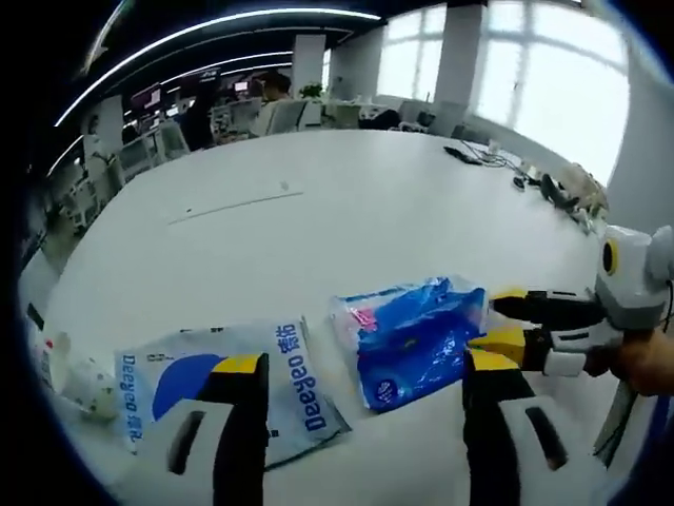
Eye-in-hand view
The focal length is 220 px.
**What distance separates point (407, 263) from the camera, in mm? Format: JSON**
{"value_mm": 269}

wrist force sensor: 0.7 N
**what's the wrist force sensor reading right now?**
0.7 N

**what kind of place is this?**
it looks like a bright open office with big windows and strip lights.

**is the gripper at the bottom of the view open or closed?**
it's open, with its two fingers spread wide apart.

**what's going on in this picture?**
a gripper with yellow-tipped fingers is reaching over a white table with two blue and white plastic packs on it, while another gripper touches one of the packs from the right in an office-like room.

